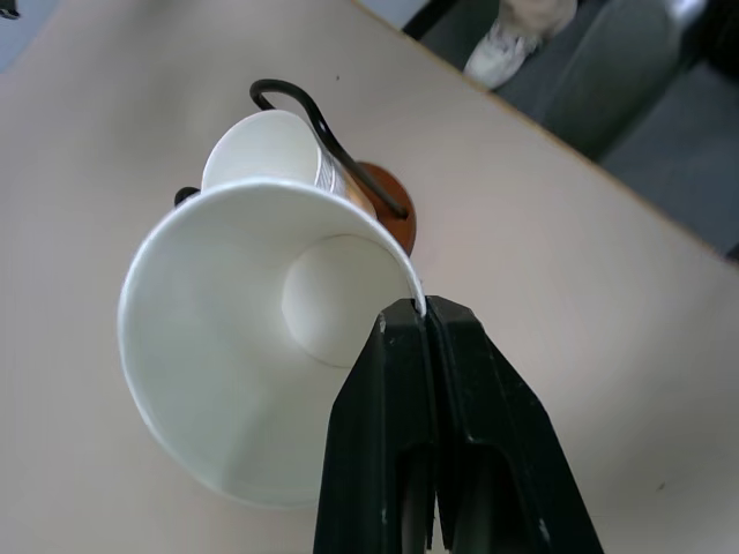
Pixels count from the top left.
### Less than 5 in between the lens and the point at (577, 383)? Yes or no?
No.

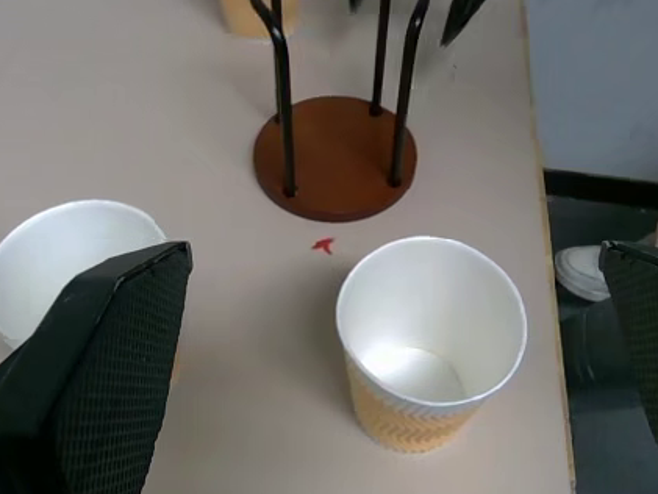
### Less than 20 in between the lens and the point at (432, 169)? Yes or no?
Yes.

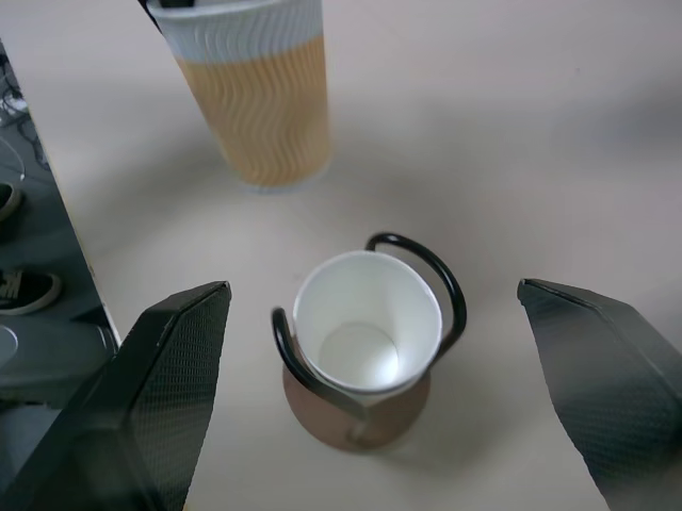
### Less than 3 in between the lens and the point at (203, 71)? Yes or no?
No.

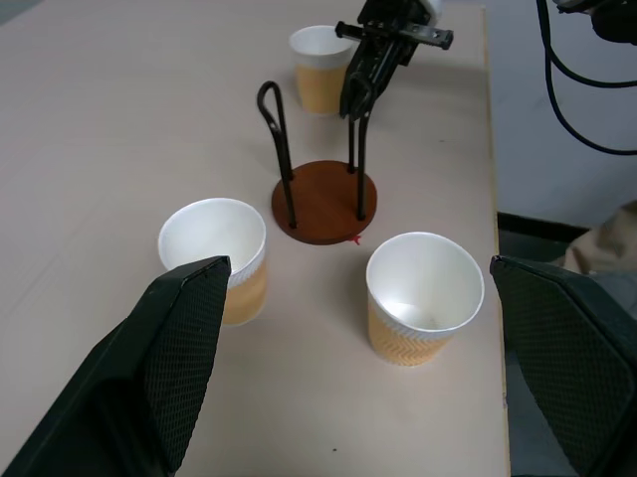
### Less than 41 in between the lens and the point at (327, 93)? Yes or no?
Yes.

